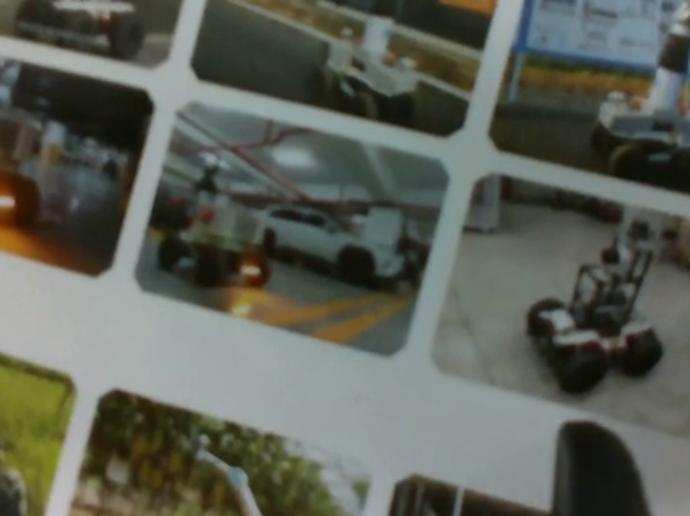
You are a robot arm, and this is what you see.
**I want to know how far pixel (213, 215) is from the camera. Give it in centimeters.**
I'd estimate 14.0 centimeters.

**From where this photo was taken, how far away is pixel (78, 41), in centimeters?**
Roughly 14.8 centimeters.

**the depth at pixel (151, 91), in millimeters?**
144 millimeters or so.

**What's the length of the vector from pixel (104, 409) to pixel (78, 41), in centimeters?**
Around 5.4 centimeters, point to point.

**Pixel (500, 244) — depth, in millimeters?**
Roughly 133 millimeters from the viewpoint.

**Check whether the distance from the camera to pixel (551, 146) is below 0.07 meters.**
No.

